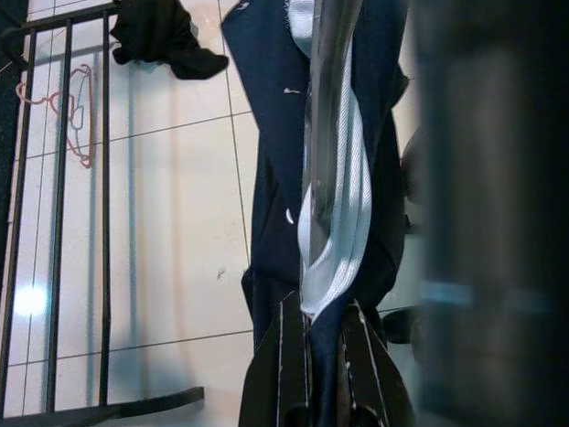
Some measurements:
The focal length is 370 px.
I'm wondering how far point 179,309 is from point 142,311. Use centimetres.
9 centimetres.

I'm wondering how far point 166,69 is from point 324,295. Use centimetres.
112 centimetres.

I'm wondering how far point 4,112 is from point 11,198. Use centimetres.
27 centimetres.

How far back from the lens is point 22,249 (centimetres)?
91 centimetres.

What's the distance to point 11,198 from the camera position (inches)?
38 inches.

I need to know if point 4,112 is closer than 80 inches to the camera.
Yes.

